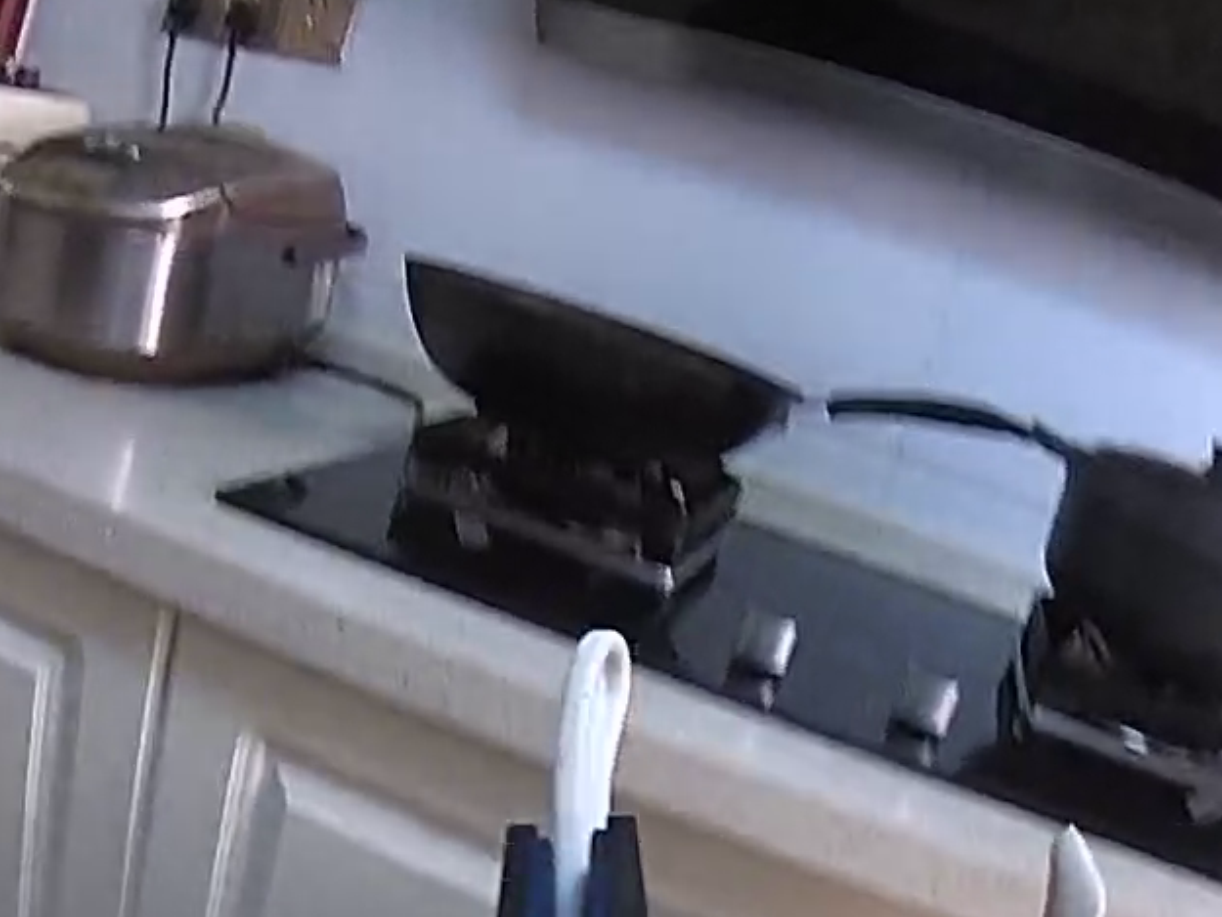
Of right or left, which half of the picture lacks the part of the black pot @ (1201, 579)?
left
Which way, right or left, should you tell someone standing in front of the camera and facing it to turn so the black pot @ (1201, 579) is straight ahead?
left
